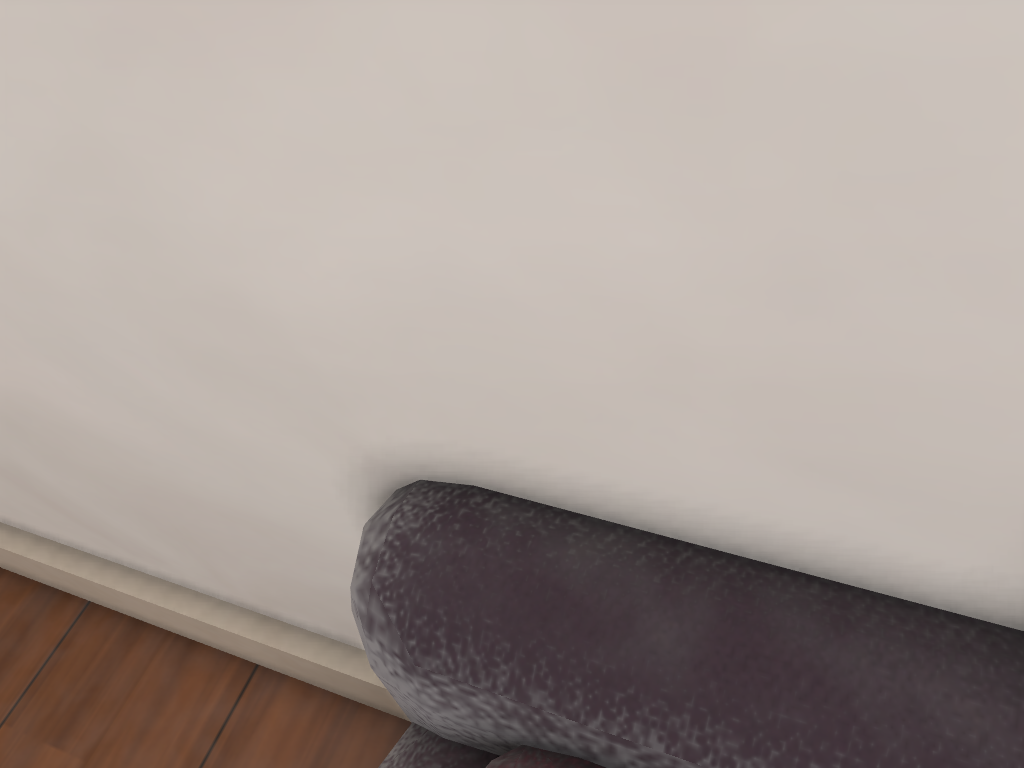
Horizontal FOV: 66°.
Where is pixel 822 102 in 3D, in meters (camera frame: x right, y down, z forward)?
(0.084, -0.076, 0.211)

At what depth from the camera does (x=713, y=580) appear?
1.317ft

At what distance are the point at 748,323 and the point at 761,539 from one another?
0.154m

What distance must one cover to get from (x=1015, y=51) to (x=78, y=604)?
1.209 metres

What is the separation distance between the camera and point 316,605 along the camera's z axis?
0.793m

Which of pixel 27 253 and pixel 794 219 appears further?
pixel 27 253

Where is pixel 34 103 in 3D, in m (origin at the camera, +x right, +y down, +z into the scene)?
(-0.203, -0.119, 0.332)

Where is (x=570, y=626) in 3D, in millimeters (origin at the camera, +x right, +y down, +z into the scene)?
(30, 124, 402)

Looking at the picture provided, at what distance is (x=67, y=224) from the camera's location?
0.398 m

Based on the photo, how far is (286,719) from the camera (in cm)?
94.8

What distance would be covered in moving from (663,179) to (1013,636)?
0.957 ft

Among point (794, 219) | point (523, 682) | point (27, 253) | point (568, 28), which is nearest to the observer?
point (568, 28)

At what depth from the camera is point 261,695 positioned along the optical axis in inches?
38.18

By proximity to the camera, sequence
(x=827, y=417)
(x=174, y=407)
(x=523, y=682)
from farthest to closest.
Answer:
1. (x=174, y=407)
2. (x=523, y=682)
3. (x=827, y=417)

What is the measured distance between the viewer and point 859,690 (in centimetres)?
36.3

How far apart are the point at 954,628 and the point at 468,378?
0.262 metres

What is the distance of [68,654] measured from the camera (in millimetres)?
1035

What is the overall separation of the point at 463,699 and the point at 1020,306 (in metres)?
0.331

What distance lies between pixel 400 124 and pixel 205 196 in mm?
118

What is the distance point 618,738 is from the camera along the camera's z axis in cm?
39.6

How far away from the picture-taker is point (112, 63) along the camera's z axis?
11.69 inches

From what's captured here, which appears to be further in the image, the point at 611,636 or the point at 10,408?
the point at 10,408

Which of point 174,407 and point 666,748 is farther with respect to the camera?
point 174,407
